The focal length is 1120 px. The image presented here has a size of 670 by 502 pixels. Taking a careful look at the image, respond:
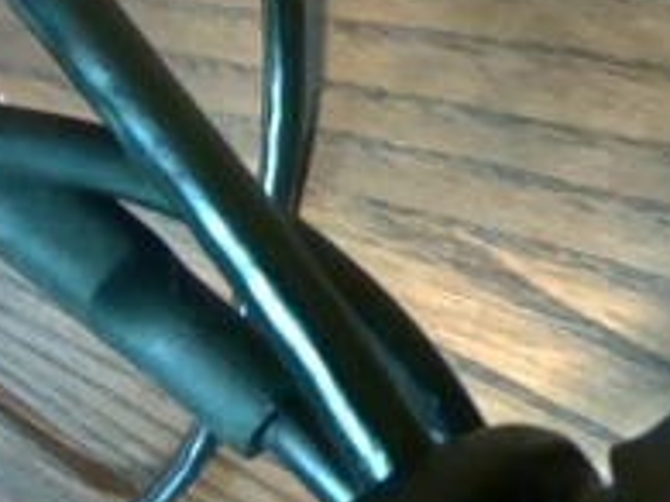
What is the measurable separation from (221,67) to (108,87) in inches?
3.15

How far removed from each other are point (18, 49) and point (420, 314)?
78 millimetres

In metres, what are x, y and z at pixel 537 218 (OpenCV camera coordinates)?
(0.022, -0.004, 0.120)

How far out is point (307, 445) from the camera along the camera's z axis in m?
0.072

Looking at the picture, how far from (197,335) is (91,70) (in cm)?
1.7

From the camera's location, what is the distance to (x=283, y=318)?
0.067 m

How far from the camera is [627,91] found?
4.22 inches

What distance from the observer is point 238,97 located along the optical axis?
14.7cm

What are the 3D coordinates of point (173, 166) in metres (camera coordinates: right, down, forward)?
(-0.009, -0.005, 0.068)

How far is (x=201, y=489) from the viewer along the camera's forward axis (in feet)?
0.586

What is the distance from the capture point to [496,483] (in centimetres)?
6.8

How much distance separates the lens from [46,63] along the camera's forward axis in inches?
6.83

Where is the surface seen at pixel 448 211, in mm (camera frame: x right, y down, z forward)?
(13, -5, 128)

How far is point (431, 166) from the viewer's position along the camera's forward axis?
0.128m

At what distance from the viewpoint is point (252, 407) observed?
2.84 inches
